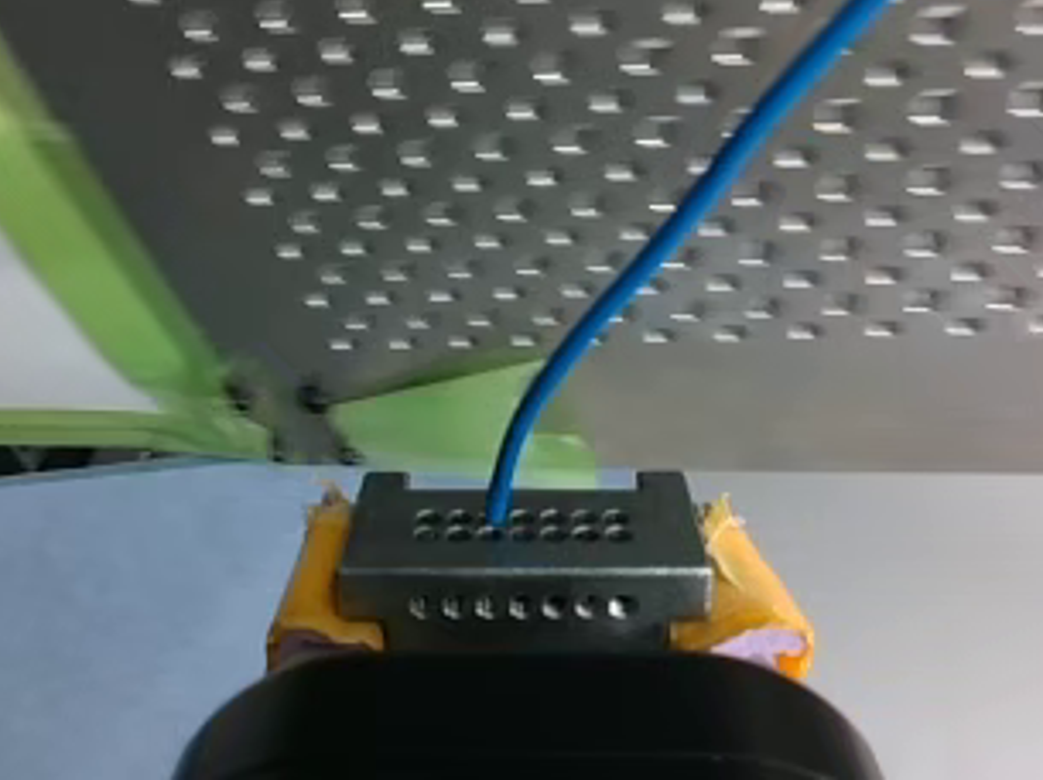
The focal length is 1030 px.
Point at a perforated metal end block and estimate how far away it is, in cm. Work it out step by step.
Pixel: (576, 579)
Edge pixels: (343, 561), (706, 561)
Size in the image = 706 − 343 = 363 px
Real size ≈ 3.9 cm
Depth = focal length × real size ÷ size in the image = 1030 × 3.9 ÷ 363 = 11.1 cm
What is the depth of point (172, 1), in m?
0.240
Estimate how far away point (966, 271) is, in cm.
26.2
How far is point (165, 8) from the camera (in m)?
0.241
